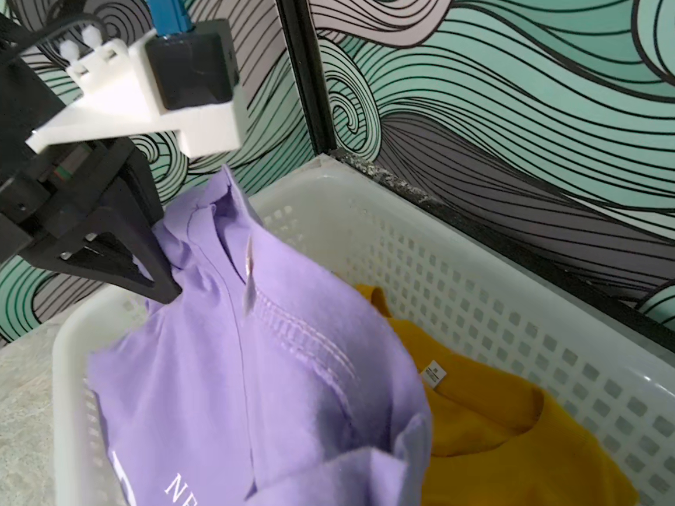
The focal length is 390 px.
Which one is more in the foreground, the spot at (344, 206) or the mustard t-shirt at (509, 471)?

The mustard t-shirt at (509, 471).

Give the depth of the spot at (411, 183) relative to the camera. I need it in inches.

20.0 inches.

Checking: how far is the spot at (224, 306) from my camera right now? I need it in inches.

7.9 inches.

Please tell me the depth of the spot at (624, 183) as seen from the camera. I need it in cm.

31.8 centimetres.

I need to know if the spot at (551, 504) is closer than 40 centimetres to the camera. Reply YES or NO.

YES.

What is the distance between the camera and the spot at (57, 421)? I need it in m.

0.204 metres.

